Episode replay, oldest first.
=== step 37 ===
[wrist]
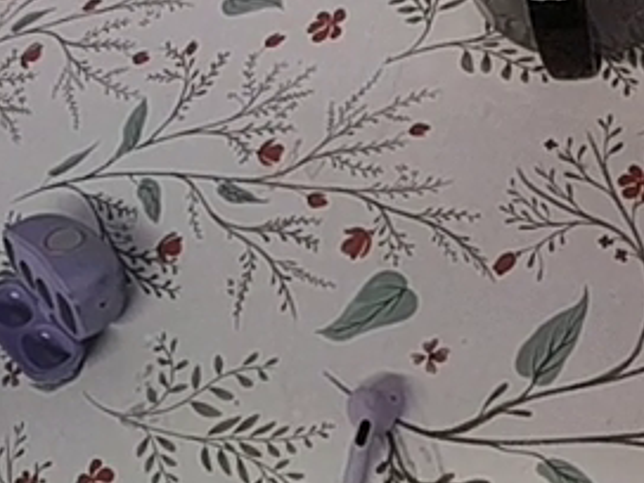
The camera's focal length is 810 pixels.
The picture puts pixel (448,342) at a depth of 25.0 cm.
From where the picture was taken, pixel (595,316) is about 23.5 cm away.
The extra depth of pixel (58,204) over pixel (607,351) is 11.6 cm.
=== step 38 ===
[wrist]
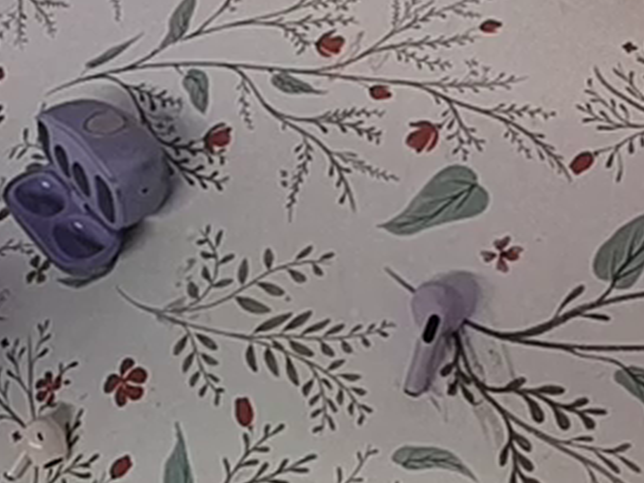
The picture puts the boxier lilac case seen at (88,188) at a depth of 27.5 cm.
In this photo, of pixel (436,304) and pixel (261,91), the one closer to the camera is pixel (436,304).
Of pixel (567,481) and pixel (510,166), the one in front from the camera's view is pixel (567,481).
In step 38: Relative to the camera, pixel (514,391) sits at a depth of 21.9 cm.
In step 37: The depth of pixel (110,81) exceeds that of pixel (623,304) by 13.1 cm.
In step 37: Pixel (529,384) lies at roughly 23.4 cm from the camera.
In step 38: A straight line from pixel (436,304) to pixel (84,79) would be 19.5 cm long.
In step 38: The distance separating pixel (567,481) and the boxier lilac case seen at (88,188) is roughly 18.4 cm.
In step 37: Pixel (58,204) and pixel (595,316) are 23.1 cm apart.
